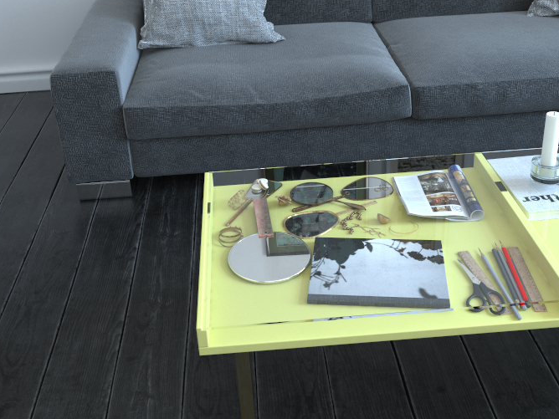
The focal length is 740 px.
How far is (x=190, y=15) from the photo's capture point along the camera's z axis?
2679mm

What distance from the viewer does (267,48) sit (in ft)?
8.98

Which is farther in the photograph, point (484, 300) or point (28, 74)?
point (484, 300)

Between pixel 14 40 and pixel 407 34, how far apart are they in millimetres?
1849

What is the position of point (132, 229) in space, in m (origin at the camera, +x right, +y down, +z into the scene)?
(-0.48, 0.06, 2.40)

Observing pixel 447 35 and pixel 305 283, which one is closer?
pixel 447 35

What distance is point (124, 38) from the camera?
260cm

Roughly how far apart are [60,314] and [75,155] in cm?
63

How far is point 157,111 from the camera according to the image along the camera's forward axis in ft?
7.80

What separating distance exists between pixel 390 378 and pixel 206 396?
0.43 m

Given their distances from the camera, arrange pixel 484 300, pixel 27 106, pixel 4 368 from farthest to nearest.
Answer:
pixel 484 300, pixel 27 106, pixel 4 368

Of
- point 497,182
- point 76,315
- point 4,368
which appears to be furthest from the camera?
point 497,182

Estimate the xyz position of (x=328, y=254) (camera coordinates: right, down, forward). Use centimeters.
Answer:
(78, 71, 1183)

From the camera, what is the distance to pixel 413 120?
2.50 meters

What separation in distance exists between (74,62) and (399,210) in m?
10.0

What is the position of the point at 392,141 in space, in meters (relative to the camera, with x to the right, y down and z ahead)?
(0.39, -0.23, 2.52)

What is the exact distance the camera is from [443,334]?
4.58 ft

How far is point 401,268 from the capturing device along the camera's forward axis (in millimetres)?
11554

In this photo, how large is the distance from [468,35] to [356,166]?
34.3ft

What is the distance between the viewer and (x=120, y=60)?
242cm

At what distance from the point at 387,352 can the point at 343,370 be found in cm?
13

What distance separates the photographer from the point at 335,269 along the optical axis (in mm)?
11688
